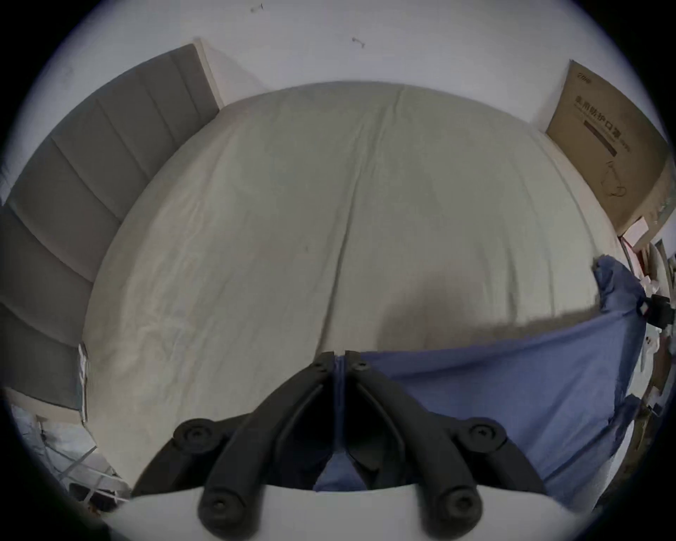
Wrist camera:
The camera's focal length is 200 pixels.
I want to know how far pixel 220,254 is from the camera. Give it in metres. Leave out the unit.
0.202

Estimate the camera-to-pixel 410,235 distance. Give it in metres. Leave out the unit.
0.193

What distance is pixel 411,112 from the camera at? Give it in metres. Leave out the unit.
0.338

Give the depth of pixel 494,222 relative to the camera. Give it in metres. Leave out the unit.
0.194

